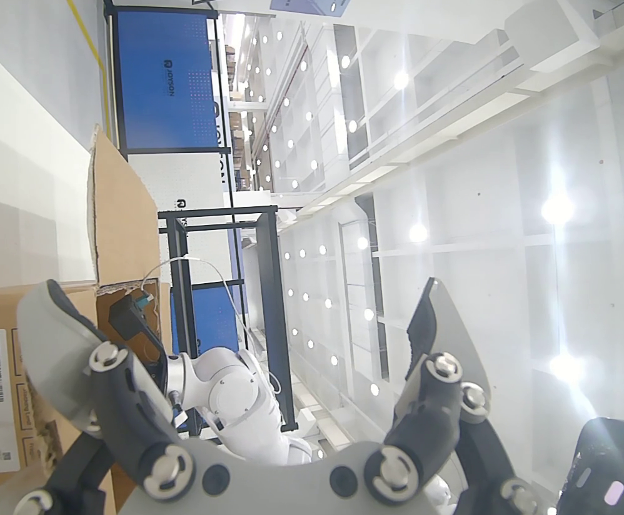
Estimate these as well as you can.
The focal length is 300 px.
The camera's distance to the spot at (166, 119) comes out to 2.98 m.
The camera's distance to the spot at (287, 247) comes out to 6.84 m.
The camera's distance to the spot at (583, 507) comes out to 0.44 m.
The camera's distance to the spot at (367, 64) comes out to 4.28 m.
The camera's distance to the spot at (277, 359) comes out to 1.14 m.
